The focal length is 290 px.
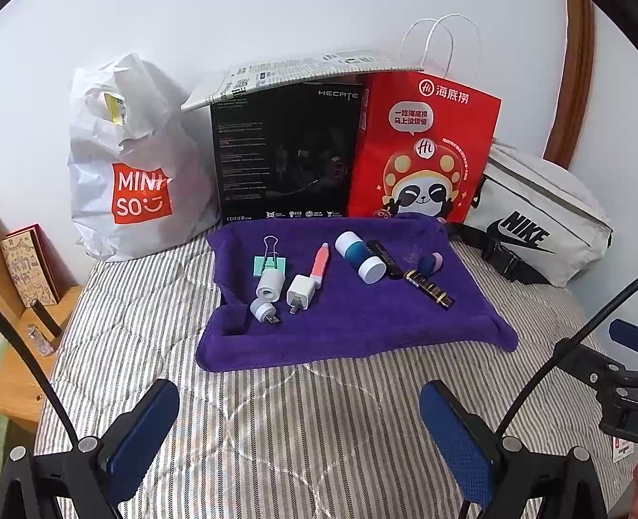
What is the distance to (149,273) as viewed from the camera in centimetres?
37.6

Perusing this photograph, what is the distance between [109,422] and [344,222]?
1.352 ft

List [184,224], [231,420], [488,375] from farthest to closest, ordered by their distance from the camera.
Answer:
1. [184,224]
2. [488,375]
3. [231,420]

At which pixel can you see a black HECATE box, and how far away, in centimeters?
(285, 152), 40.6 centimeters

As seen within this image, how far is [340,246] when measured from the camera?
405 mm

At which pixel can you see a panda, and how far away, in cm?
(422, 150), 41.3 cm

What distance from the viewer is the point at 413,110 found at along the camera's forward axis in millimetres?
369

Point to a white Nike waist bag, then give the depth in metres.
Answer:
[535, 220], 0.416 metres

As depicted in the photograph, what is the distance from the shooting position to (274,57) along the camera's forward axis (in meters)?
0.389

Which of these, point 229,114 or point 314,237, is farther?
point 314,237

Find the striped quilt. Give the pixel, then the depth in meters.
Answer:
(294, 467), 0.207 meters

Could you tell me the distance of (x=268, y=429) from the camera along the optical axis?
0.765ft

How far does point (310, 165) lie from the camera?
42.5 centimetres

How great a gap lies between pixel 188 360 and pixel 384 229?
34.0 centimetres

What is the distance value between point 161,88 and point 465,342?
1.937ft

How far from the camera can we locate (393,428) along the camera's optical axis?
24.2cm

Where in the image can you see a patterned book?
(27, 265)

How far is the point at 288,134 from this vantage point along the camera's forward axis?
388mm

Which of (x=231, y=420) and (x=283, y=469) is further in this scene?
(x=231, y=420)

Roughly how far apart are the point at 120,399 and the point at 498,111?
2.174 ft

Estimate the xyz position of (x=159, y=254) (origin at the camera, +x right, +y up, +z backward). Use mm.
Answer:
(-251, 14, -411)

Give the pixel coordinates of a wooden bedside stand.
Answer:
(15, 377)

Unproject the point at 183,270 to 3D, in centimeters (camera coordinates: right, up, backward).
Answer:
(-19.6, -1.2, -38.9)
